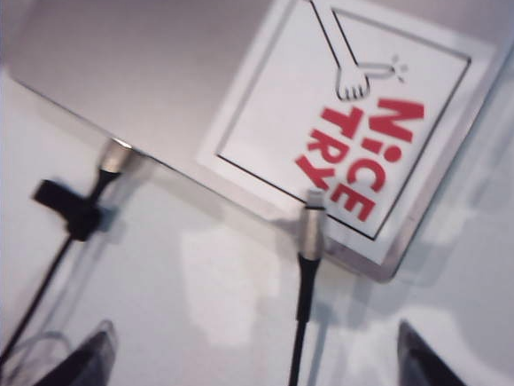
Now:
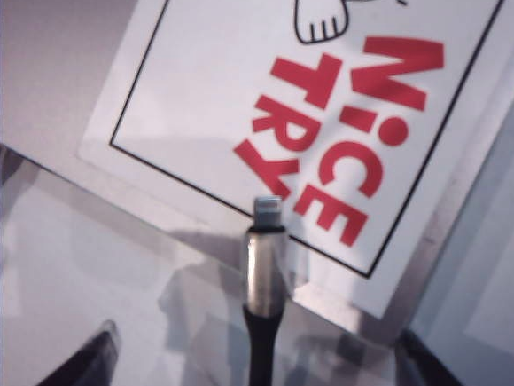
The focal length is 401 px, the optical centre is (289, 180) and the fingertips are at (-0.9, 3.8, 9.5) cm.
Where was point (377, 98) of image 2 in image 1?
[384, 133]
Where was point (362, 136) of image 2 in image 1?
[374, 155]
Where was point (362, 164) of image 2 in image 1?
[373, 172]
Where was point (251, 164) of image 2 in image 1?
[305, 170]
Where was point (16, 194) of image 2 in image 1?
[134, 187]
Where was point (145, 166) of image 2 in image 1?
[237, 168]
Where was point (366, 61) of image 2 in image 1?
[378, 112]
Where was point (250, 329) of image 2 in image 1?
[300, 267]
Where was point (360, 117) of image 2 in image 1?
[373, 144]
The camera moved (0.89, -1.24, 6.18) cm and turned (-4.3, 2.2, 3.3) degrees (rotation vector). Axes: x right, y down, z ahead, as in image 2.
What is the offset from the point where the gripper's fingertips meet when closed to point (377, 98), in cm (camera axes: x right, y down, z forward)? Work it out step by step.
In image 1: (384, 133)
Lens distortion: small
Without the rotation = (384, 133) rotated by (4.3, -2.2, -3.3) degrees = (365, 98)
Shift in x = 365 − 377 = -12 px
Pixels from centre = 365 − 289 = 76 px
Depth = (focal length × move right − pixels from centre × move ahead) / shift = (401 × 0.89 − 76 × 6.18) / (-12) = (356.89 − 469.68) / (-12) = -112.79 / (-12) = 9.4 cm
Right of the camera = (x − centre x) × depth / focal length = (377 − 289) × 9.4 / 401 = 2.1 cm
Down from the camera = (y − centre y) × depth / focal length = (98 − 180) × 9.4 / 401 = -1.9 cm
From the fingertips = (right, down, depth) − fingertips = (2.1, -1.9, 9.4) − (-0.9, 3.8, 9.5) = (3.0, -5.7, -0.1) cm
Between the fingers? no
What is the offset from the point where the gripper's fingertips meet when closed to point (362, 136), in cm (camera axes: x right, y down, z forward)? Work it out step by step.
In image 1: (374, 155)
Lens distortion: small, but there's too little parallax to triangulate reliably
Depth ≈ 9.2 cm
Right of the camera = (x − centre x) × depth / focal length = (362 − 289) × 9.2 / 401 = 1.7 cm
Down from the camera = (y − centre y) × depth / focal length = (136 − 180) × 9.2 / 401 = -1.0 cm
From the fingertips = (right, down, depth) − fingertips = (1.7, -1.0, 9.2) − (-0.9, 3.8, 9.5) = (2.6, -4.8, -0.3) cm
Between the fingers? no
